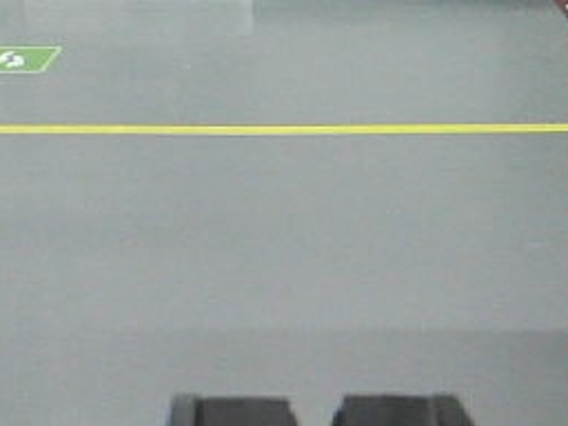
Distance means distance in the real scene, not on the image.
Determine the distance from the spot at <467, 229> to the spot at <513, 274>. Reply in plain English.
Answer:
They're about 20 centimeters apart.
How far apart are the spot at <78, 96> and the spot at <145, 109> in real space, point to point? Reply in plain English.
Answer:
My estimate is 23 centimeters.
what is distance between the spot at <229, 318> and the spot at <411, 265>
Reply in plain English.
Answer:
Straight line: 39 centimeters.
In terms of distance from the camera, does the spot at <145, 109> exceed the spot at <467, 229>? Reply YES or NO.
Answer:
YES
